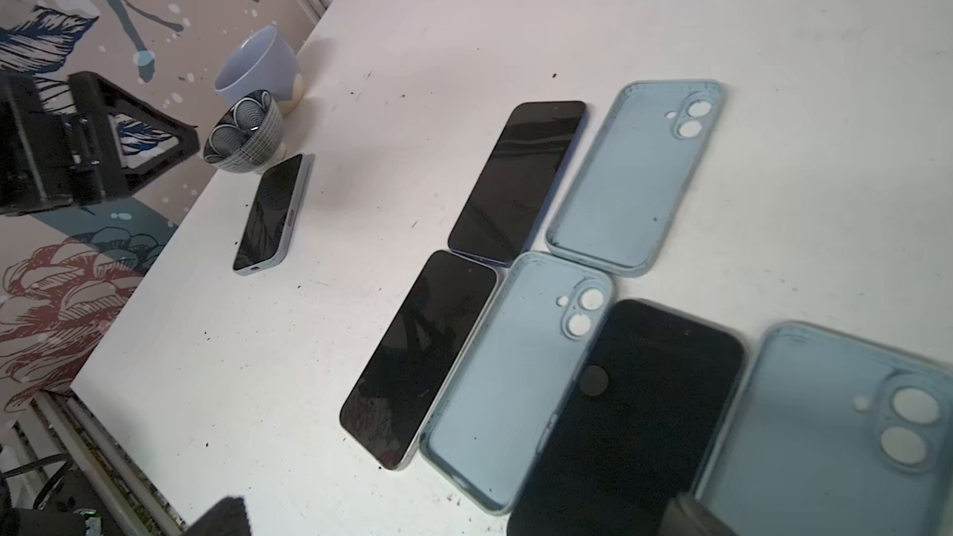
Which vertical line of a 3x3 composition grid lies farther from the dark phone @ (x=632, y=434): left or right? Left.
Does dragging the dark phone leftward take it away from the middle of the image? No.
